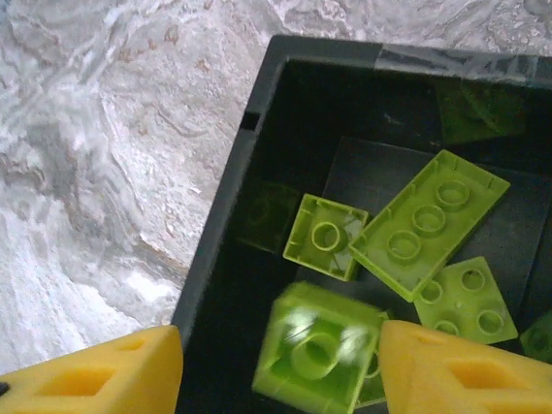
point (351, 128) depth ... 180 mm.
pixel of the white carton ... Not in this picture.
